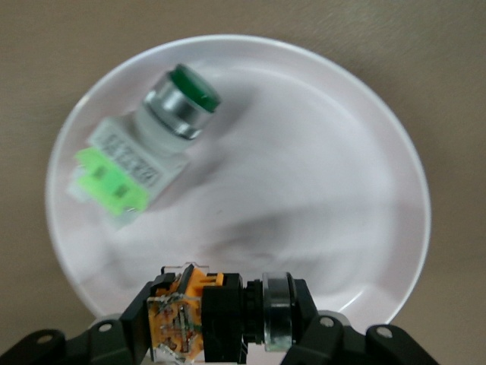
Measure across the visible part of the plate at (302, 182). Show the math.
Physical span ≈ 17.4 cm
Opposite edges: (49, 168), (426, 191)
Span in pixels = √((426 - 49)² + (191 - 168)²) = 378 px
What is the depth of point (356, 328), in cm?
16.1
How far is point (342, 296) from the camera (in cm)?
16.6
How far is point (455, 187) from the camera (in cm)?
14.3
